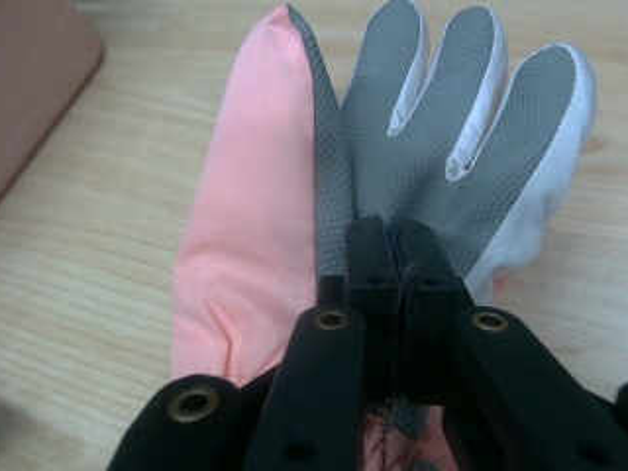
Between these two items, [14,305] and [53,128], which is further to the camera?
[53,128]

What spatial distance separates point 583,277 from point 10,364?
0.248m

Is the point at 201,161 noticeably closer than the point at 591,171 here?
No

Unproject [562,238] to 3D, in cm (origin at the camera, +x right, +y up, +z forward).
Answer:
(9.9, -0.1, 16.4)

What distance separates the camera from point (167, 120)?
0.252 metres

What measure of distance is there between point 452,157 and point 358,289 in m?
0.063

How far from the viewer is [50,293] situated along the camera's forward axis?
215 mm

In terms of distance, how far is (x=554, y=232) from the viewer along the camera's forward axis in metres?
0.165

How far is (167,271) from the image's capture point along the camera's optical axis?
0.204m

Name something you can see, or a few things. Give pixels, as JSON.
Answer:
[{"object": "grey palm fabric", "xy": [418, 128]}]

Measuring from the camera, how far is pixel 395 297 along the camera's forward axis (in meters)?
0.079

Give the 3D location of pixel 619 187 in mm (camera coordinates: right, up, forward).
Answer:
(126, 20, 167)

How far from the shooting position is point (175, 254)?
20.8 centimetres

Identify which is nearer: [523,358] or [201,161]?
[523,358]

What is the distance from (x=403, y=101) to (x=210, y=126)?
138 millimetres

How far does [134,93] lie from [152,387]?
18.3 centimetres

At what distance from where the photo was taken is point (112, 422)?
6.94 inches

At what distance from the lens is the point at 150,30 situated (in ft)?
0.984
